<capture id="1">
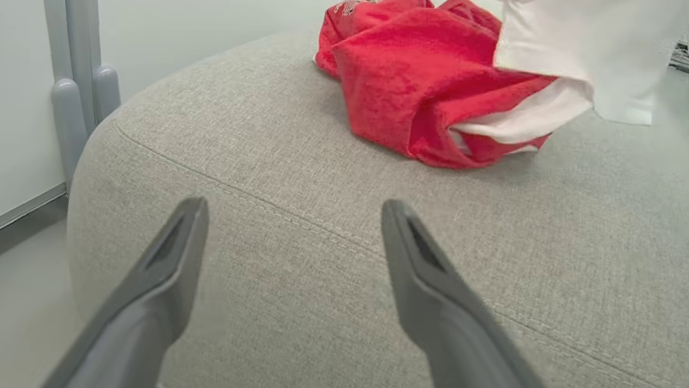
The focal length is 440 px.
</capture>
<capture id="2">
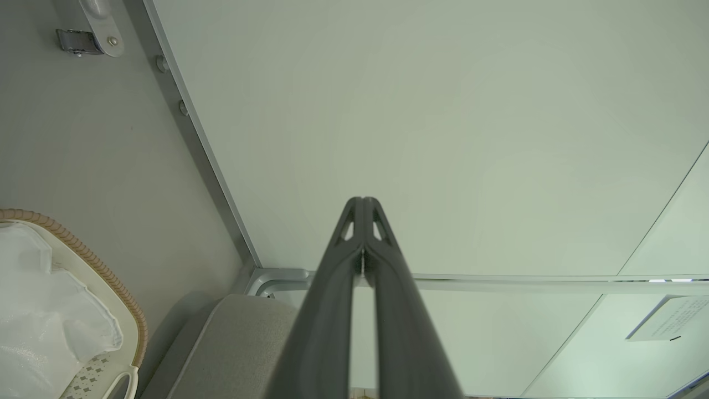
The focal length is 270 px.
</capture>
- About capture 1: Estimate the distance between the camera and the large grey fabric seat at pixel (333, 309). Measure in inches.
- about 10.5 in
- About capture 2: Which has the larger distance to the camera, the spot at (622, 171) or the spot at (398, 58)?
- the spot at (622, 171)
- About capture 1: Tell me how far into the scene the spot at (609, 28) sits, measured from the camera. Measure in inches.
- about 11.7 in
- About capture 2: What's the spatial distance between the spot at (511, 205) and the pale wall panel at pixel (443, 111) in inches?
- about 12.6 in
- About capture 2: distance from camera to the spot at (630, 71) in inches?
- about 18.7 in
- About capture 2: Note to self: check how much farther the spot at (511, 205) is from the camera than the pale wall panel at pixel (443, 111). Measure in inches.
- about 4.9 in
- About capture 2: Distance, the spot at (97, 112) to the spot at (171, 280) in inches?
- about 15.6 in
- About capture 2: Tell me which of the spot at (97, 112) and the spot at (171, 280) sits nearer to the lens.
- the spot at (97, 112)
